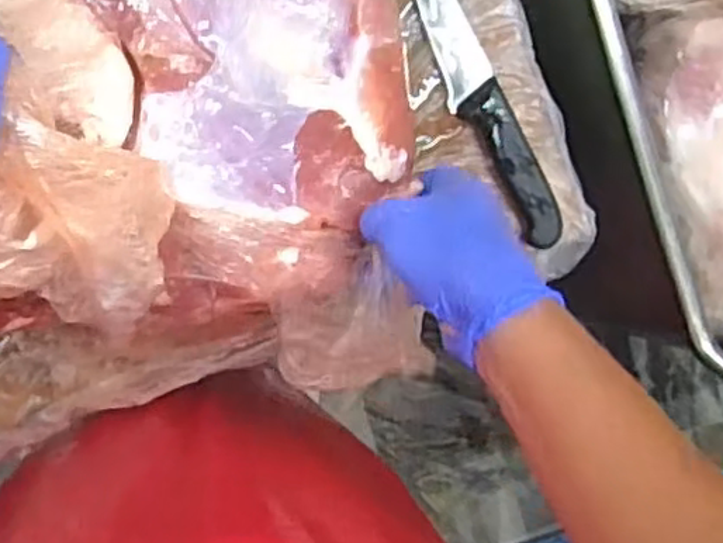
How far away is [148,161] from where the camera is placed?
0.470 metres

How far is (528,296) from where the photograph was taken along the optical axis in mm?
436

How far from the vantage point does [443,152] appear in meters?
0.687

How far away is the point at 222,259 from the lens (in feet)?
1.633

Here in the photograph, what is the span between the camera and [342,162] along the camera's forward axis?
0.500 metres

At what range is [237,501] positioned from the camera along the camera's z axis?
0.471 meters

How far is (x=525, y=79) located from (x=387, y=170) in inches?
9.10

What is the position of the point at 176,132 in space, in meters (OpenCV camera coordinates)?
(-0.110, -0.082, 0.491)

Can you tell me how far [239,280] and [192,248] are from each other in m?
0.034

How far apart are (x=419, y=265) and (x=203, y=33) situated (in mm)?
182

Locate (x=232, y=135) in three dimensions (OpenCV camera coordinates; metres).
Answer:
(-0.077, -0.080, 0.491)

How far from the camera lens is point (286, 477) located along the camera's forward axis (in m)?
0.553

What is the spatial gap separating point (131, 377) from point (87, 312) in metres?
0.156

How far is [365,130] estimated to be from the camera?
50.1 centimetres

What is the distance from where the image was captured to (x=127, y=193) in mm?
454

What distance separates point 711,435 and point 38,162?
4.554ft

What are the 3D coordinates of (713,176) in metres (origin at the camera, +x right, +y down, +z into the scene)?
(0.310, -0.087, 0.795)
